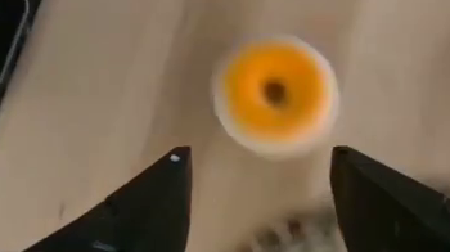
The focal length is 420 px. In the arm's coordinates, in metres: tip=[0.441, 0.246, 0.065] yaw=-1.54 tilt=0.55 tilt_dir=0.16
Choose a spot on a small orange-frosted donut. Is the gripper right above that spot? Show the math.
Small orange-frosted donut: at (274, 95)
Where the gripper would land: (269, 171)
Gap right in the image ≈ 0.002 m
Gap up in the image ≈ 0.028 m
Image right, in the arm's axes = (cos(yaw), sin(yaw)) = (cos(-1.54), sin(-1.54)) = (0.031, -1.000)
Image up, in the arm's axes = (-sin(yaw), cos(yaw)) = (1.000, 0.031)
Move = gap right * image right + gap up * image up = 0.002 * (0.031, -1.000) + 0.028 * (1.000, 0.031) = (0.028, -0.001) m
New position = tip + move = (0.441, 0.246) + (0.028, -0.001) = (0.469, 0.245) m
Length of the move = sqrt(0.028^2 + (-0.001)^2) = 0.028 m
Lined up (within 0.02 m)? 0.028 >= 0.02, so no
